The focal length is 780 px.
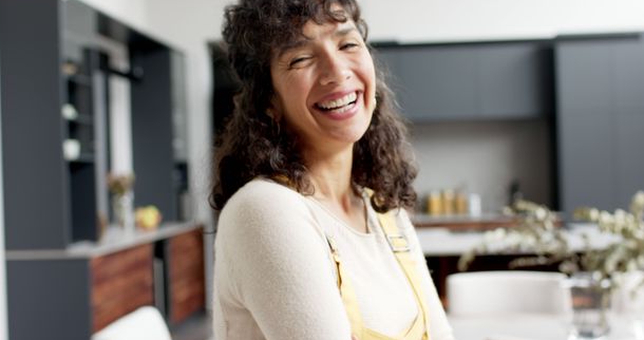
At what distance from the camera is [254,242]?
39.8 inches

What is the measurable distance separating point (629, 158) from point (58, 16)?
4586 millimetres

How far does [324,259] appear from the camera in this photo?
105cm

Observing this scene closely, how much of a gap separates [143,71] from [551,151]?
141 inches

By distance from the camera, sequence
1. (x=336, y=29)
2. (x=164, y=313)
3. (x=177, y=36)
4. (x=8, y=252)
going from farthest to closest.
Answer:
1. (x=177, y=36)
2. (x=164, y=313)
3. (x=8, y=252)
4. (x=336, y=29)

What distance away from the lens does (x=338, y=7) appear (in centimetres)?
119

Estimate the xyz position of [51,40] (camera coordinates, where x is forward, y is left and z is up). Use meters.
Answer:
(4.21, 1.46, 0.70)

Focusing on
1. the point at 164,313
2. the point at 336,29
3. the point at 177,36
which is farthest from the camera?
the point at 177,36

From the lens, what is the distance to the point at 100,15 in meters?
4.95

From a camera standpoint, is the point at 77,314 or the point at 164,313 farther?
the point at 164,313

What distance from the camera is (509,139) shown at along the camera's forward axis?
7025mm

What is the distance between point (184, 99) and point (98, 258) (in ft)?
8.20

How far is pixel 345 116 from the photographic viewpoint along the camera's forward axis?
1178 millimetres

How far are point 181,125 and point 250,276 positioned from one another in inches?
227

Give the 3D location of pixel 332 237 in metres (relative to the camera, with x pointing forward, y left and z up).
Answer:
(1.13, -0.01, -0.10)

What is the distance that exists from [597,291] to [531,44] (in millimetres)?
4712

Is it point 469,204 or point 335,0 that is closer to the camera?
point 335,0

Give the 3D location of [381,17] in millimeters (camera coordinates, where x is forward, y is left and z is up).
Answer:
(6964, -532, 1361)

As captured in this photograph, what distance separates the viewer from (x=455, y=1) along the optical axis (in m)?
6.95

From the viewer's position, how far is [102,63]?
19.2ft

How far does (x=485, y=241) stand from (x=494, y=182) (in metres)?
4.80

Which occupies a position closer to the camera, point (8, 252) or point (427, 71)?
point (8, 252)

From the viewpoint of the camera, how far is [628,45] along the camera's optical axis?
6443 mm
